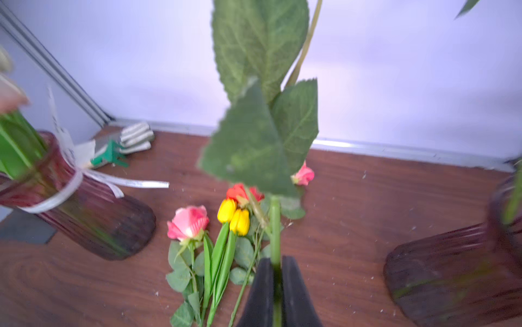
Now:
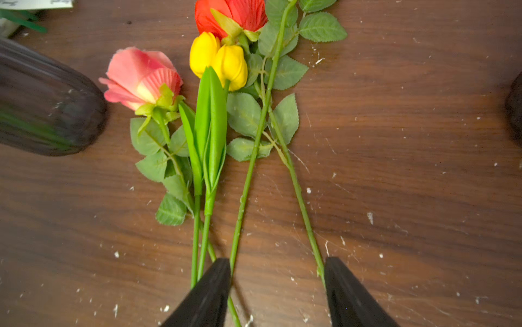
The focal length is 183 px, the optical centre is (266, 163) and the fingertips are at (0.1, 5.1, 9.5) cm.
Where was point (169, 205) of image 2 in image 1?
[183, 312]
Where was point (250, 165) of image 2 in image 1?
[241, 290]
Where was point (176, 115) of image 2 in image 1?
[200, 244]
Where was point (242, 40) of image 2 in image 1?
[249, 206]
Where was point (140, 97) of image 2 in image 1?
[185, 235]
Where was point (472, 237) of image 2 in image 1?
out of view
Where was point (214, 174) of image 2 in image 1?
[219, 294]
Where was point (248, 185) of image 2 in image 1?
[238, 304]
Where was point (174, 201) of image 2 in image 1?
[187, 310]
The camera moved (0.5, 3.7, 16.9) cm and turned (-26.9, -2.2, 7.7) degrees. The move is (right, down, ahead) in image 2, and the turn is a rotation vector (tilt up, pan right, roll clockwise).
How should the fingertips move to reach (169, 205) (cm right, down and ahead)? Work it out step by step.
In image 1: (183, 312)
Lens distortion: small, but non-square pixels can throw off triangulation
Depth ~ 18.9 cm
Right of the camera ~ -10.0 cm
Down from the camera ~ 4.0 cm
From the fingertips = (right, down, depth) - fingertips = (-10.0, 4.0, 18.9) - (0.1, 5.1, 9.5) = (-10.1, -1.1, 9.4) cm
If I closed now, would that point be between the fingertips? no
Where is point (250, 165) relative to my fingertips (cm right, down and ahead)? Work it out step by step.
In image 1: (241, 290)
Lens distortion: small, but non-square pixels can throw off triangulation
Depth ~ 18.8 cm
Right of the camera = (x - centre x) * depth / focal length = (250 - 266) * 18.8 / 183 = -1.6 cm
Down from the camera = (y - centre y) * depth / focal length = (165 - 163) * 18.8 / 183 = 0.2 cm
From the fingertips = (right, down, depth) - fingertips = (-1.6, 0.2, 18.8) - (0.1, 5.1, 9.5) = (-1.7, -4.9, 9.3) cm
If I closed now, would that point be between the fingertips? no
